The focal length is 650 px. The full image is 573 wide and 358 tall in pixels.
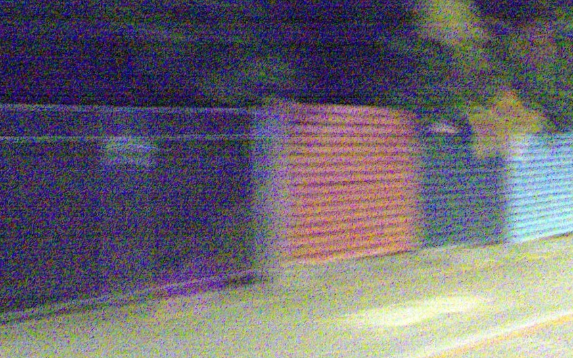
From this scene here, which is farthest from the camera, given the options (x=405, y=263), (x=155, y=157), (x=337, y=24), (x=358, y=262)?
(x=155, y=157)

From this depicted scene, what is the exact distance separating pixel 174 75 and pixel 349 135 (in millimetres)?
3405

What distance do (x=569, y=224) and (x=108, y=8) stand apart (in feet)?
27.7

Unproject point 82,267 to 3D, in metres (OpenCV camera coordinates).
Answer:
(-2.26, 0.94, 7.28)

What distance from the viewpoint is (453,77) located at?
872 centimetres

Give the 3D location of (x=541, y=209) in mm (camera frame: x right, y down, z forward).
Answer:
(4114, 482, 10468)

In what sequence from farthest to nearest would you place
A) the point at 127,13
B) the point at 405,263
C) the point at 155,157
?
the point at 155,157 → the point at 405,263 → the point at 127,13

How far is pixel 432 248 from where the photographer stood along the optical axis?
8.78 m

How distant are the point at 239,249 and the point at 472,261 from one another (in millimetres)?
3267

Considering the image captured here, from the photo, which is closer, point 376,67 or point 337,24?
point 376,67

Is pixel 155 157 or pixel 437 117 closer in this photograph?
pixel 437 117

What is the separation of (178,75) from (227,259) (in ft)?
7.39

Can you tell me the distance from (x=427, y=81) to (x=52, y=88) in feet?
46.5

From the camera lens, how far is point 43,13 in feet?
20.3

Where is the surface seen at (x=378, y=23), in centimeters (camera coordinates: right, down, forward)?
(124, -201, 870)

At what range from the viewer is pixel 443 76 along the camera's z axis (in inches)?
349

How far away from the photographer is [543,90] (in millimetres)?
10329

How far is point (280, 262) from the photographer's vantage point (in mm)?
7256

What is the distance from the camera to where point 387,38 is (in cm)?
731

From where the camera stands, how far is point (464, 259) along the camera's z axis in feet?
29.8

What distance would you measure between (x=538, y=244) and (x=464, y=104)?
2937 mm

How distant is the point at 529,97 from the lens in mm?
9841
